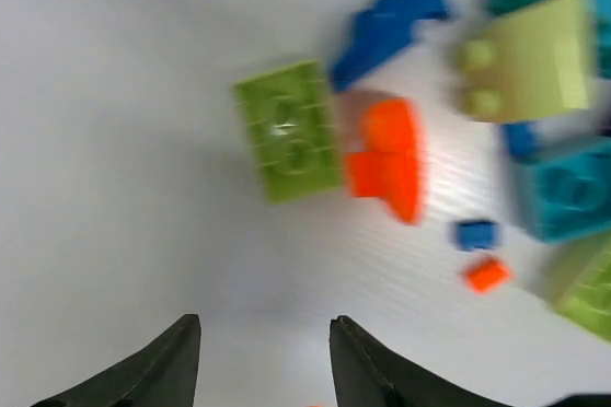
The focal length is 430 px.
**Is the strip of image to the left of the pale green plastic lego brick at (581, 292) wider than the strip to its right?**
Yes.

**If you crop this photo a little at a time from the bottom edge, which of the lime-green lego at (284, 103) or the pale green plastic lego brick at (581, 292) gets cut off first?**
The pale green plastic lego brick.

**Which is horizontally closer to the image's left edge, the pale green plastic lego brick at (581, 292) or the lime-green lego at (284, 103)?**
The lime-green lego.

